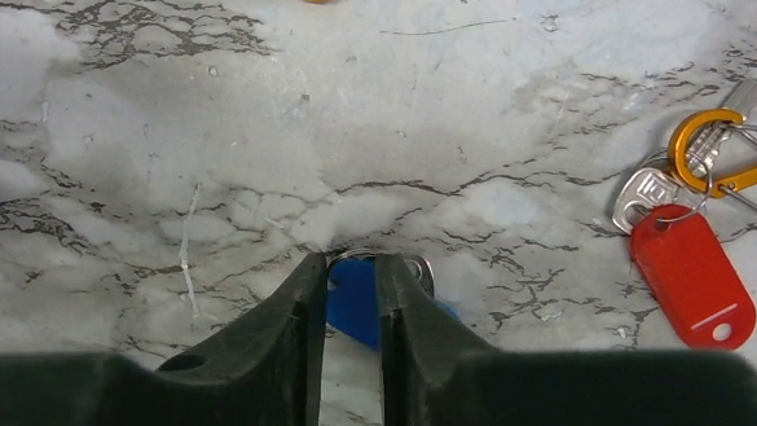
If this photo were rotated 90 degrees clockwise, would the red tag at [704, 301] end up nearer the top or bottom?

Bottom

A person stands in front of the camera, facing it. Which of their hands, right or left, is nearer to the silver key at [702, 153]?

Left

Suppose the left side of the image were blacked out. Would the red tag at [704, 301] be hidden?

No

